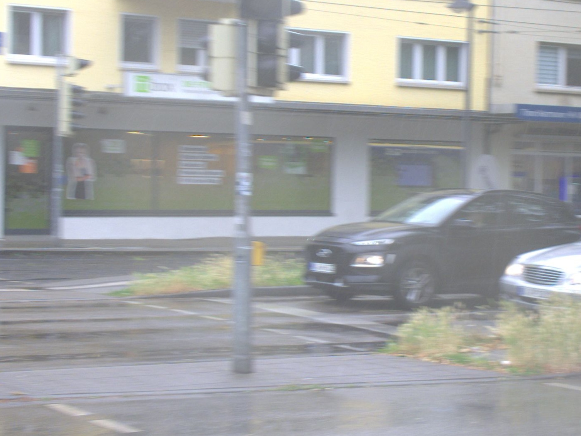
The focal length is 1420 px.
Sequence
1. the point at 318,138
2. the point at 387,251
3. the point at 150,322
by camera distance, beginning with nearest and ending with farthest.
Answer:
the point at 150,322, the point at 387,251, the point at 318,138

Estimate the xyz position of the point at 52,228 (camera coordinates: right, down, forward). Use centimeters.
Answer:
(-552, 25, 3312)

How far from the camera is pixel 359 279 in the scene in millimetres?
17683

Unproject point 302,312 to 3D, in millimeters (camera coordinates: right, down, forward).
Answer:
(149, 1131, 17212)

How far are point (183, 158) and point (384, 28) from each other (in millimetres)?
7003

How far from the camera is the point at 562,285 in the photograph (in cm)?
1590

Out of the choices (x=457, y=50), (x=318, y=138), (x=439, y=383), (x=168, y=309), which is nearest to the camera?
(x=439, y=383)

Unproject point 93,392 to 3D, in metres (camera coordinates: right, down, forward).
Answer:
(-1.45, 1.28, 10.54)

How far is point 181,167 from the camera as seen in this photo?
133 ft

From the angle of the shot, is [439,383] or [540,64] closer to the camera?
[439,383]

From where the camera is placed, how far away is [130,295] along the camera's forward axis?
61.1ft

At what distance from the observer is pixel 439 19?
128 ft

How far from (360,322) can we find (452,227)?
238 cm

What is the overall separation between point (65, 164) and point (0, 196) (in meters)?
1.76

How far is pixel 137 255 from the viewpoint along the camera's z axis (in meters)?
29.4

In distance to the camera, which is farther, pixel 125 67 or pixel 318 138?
pixel 318 138

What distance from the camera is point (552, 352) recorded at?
12.2 m

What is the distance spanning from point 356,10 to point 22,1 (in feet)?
30.3

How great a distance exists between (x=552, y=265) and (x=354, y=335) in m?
2.73

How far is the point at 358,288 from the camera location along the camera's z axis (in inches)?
695

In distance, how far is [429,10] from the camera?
38.6 m

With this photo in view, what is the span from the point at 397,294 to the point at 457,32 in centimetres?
2264

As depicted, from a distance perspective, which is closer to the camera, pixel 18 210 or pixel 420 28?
pixel 18 210
